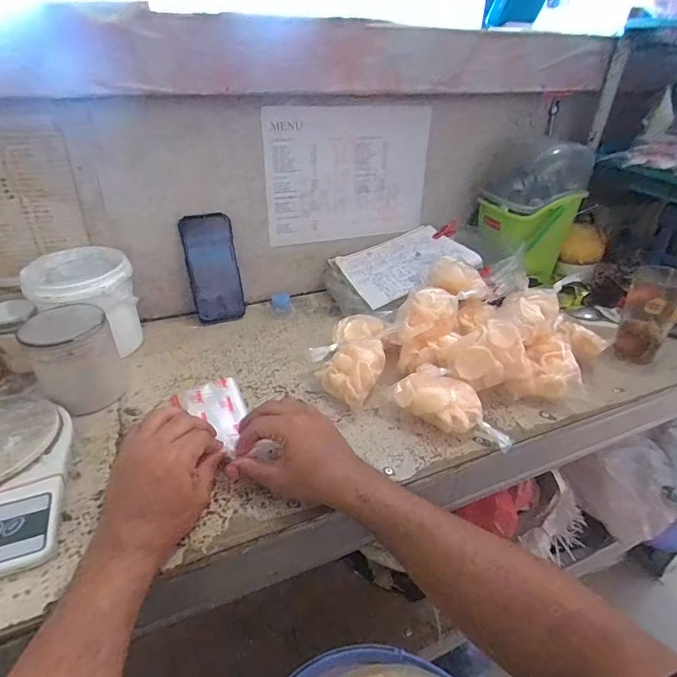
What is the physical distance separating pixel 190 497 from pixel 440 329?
0.36m

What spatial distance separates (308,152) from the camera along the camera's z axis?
0.67 metres

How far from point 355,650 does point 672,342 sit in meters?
0.60

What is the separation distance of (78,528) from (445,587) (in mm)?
325

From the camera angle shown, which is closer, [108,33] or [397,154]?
[108,33]

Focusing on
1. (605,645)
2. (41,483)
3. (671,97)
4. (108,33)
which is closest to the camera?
(605,645)

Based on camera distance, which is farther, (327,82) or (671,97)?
(671,97)

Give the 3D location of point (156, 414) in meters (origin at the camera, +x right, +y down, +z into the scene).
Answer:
(-0.169, 0.071, 0.402)

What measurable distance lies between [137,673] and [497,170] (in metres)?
0.95

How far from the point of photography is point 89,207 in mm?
596

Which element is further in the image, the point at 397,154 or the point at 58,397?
the point at 397,154

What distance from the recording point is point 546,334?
54.6cm

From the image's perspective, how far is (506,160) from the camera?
740 mm

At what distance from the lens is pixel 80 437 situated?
0.48 m

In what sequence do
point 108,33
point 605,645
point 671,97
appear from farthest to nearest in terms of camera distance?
point 671,97, point 108,33, point 605,645

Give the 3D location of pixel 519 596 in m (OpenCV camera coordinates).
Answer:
(0.136, 0.194, 0.324)

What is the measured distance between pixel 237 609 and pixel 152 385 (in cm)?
39.8

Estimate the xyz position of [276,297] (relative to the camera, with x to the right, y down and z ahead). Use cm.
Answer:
(-10.7, -7.1, 74.5)

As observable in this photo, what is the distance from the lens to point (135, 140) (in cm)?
58.0

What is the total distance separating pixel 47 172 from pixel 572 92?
0.84 metres

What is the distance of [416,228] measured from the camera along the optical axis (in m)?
0.81

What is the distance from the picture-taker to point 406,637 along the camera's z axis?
674mm

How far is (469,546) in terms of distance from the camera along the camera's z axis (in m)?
0.35
